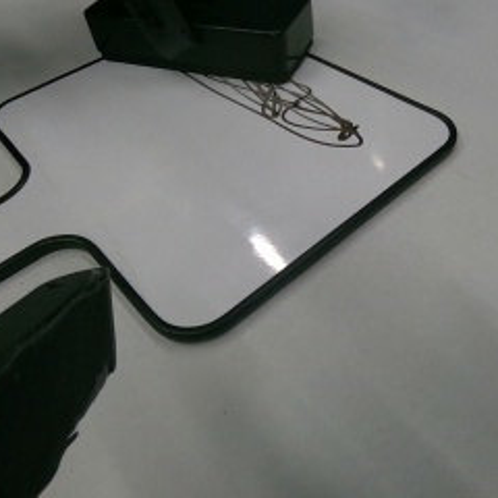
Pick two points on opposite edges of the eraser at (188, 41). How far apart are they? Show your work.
True size ≈ 13.0 cm
Edges: (94, 41), (310, 41)
Apparent size = 310 − 94 = 216 px
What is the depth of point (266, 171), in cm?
20.2
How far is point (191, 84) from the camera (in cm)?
25.3
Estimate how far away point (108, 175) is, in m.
0.209
